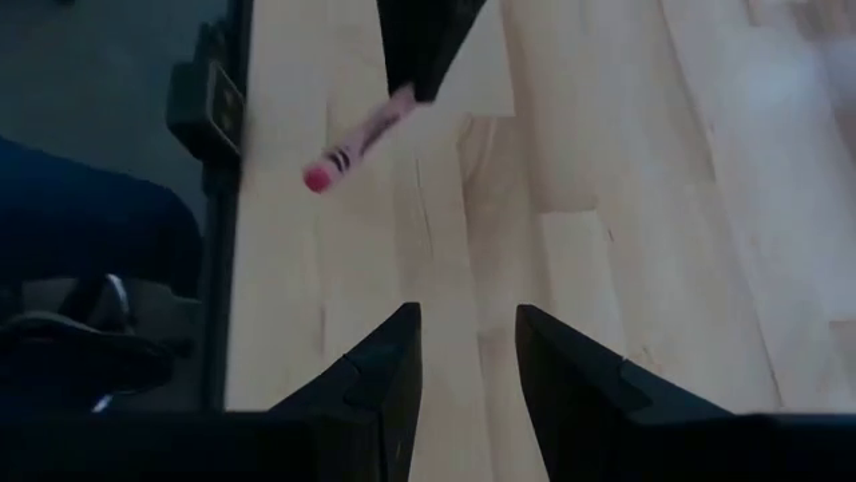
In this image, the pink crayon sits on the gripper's left.
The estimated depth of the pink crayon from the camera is 143 mm.
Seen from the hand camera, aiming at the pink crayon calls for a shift up.
